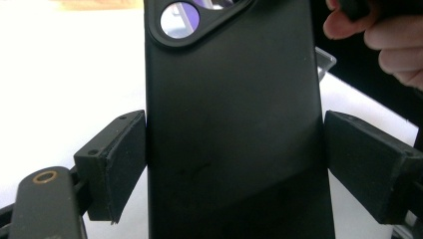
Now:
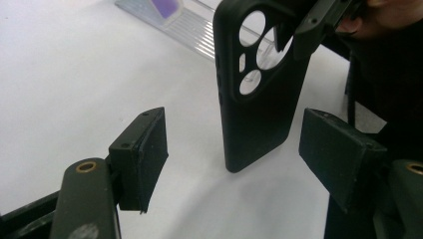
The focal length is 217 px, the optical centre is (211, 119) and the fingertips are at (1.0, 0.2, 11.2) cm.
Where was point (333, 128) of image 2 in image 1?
[363, 132]
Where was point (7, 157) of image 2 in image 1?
out of view
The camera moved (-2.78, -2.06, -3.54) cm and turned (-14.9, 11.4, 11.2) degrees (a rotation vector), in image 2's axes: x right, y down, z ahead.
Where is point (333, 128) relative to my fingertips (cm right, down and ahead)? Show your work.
In image 1: (363, 132)
Lens distortion: small
Corrected for the turn = (363, 132) rotated by (14.9, -11.4, -11.2) degrees = (304, 53)
Shift in y = 53 - 128 = -75 px
Pixels from centre = 53 - 119 = -66 px
Depth = (focal length * move down - pixels from centre * move ahead) / shift = (217 * (-2.06) - (-66) * (-3.54)) / (-75) = (-447.02 - 233.64) / (-75) = -680.66 / (-75) = 9.1 cm
Right of the camera = (x - centre x) * depth / focal length = (333 - 211) * 9.1 / 217 = 5.1 cm
Down from the camera = (y - centre y) * depth / focal length = (128 - 119) * 9.1 / 217 = 0.4 cm
Offset = (right, down, depth) - fingertips = (5.1, 0.4, 9.1) - (1.0, 0.2, 11.2) = (4.1, 0.2, -2.1) cm
Would the fingertips close on that exact spot? maybe
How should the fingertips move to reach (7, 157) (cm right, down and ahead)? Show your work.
In image 1: out of view, so can't triangulate
Depth by eye ~ 18.3 cm
Right of the camera ~ -17.4 cm
Down from the camera ~ 3.3 cm
Offset = (right, down, depth) - fingertips = (-17.4, 3.3, 18.3) - (1.0, 0.2, 11.2) = (-18.4, 3.1, 7.1) cm
Would the fingertips close on that exact spot? no
